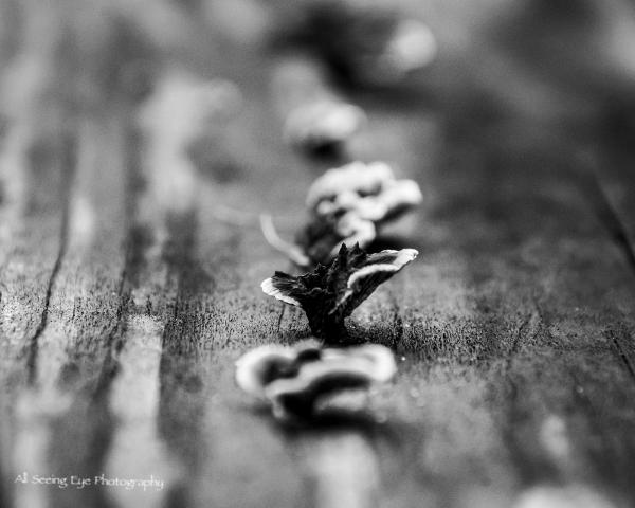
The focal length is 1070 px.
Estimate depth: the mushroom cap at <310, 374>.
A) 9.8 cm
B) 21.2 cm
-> A) 9.8 cm
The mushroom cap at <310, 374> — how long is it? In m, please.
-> 0.015 m
